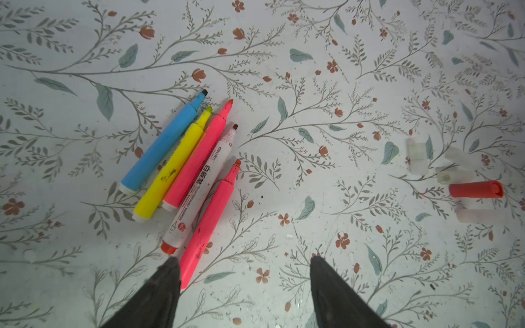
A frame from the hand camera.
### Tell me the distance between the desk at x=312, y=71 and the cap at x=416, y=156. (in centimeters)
About 16.1 centimeters, straight-line.

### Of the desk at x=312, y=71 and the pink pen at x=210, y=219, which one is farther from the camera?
The desk, by depth.

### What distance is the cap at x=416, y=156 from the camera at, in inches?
About 8.9 inches.

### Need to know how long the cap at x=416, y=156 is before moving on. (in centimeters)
close to 4.1 centimeters

